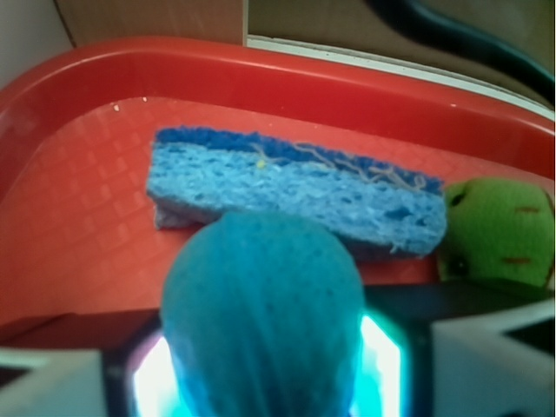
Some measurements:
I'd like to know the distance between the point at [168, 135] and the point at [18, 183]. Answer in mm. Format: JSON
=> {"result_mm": 62}
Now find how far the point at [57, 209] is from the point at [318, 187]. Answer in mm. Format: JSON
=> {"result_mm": 77}
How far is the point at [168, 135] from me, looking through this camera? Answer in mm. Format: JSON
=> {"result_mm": 64}
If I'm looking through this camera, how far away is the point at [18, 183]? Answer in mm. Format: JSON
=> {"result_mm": 86}
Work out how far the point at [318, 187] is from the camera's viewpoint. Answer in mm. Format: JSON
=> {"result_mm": 63}
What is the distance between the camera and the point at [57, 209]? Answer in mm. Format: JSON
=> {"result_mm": 83}
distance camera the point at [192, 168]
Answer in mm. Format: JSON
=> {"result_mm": 64}
